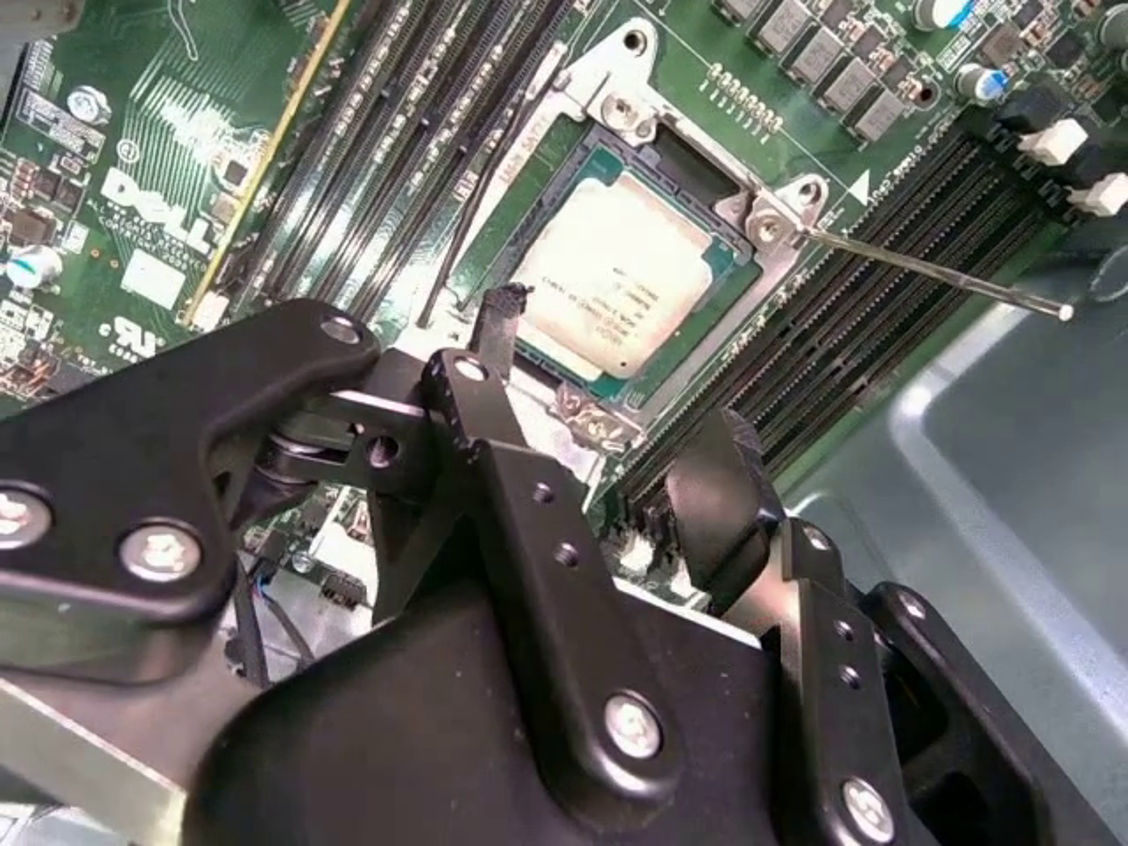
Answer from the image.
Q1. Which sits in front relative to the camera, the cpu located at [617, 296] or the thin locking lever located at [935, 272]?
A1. thin locking lever

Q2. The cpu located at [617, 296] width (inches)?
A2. 1.7

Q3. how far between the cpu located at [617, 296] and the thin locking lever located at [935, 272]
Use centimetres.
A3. 7.2

